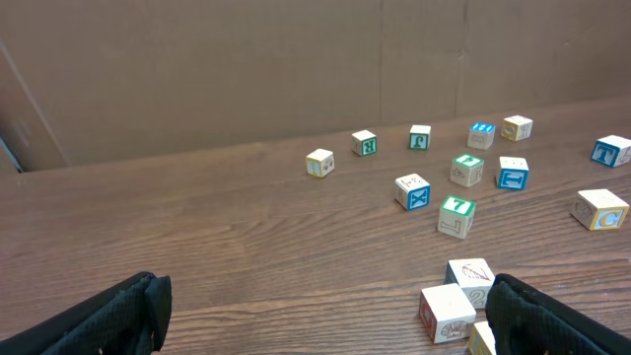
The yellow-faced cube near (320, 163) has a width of 3.9 centimeters.
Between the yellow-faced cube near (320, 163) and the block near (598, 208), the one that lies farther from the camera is the yellow-faced cube.
